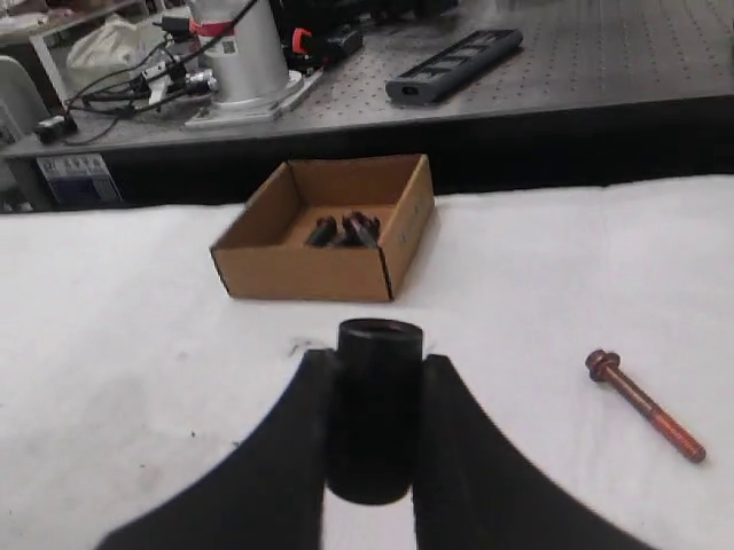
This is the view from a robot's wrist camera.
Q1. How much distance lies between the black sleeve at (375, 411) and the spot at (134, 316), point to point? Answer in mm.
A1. I get 436 millimetres.

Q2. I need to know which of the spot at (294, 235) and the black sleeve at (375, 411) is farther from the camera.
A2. The spot at (294, 235) is farther.

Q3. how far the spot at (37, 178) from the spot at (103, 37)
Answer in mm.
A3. roughly 2260 millimetres

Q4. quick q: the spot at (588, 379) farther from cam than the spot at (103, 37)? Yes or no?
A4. no

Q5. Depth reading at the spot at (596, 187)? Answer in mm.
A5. 504 millimetres or so.

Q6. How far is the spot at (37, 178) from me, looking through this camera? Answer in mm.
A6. Approximately 792 millimetres.

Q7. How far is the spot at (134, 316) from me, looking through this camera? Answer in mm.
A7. Close to 492 millimetres.

